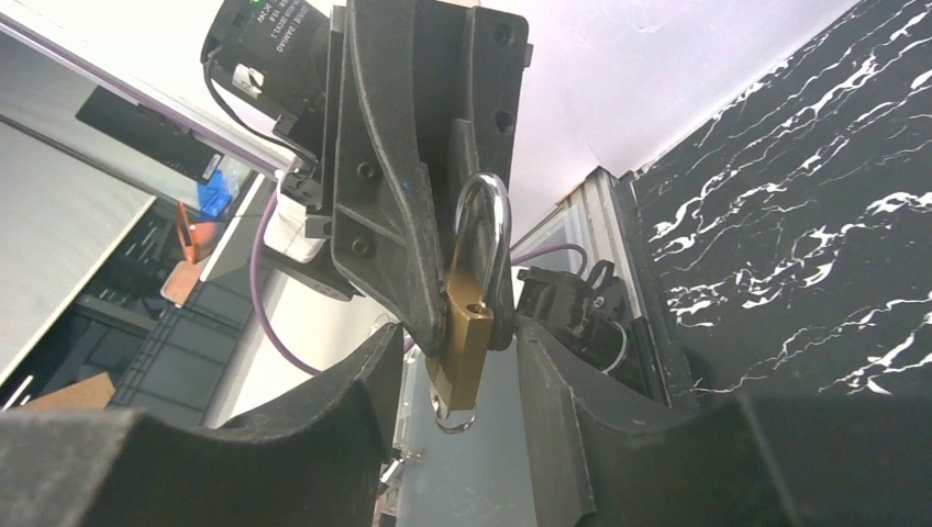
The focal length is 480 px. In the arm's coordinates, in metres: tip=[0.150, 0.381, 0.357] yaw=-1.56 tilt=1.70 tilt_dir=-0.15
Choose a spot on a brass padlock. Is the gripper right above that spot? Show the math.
Brass padlock: at (454, 368)
Spot straight below the gripper: (441, 324)
Offset right in the picture ~ 0.007 m
Offset up in the picture ~ -0.022 m
Picture right, in the arm's axes = (cos(yaw), sin(yaw)) = (cos(-1.56), sin(-1.56)) = (0.011, -1.000)
Picture up, in the arm's axes = (-sin(yaw), cos(yaw)) = (1.000, 0.011)
Move = offset right * picture right + offset up * picture up = 0.007 * (0.011, -1.000) + (-0.022) * (1.000, 0.011) = (-0.022, -0.007) m
Goal = tip + move = (0.150, 0.381) + (-0.022, -0.007) = (0.128, 0.374) m
Length of the move = sqrt((-0.022)**2 + (-0.007)**2) = 0.023 m
Lined up (within 0.02 m)? 0.023 >= 0.02, so no
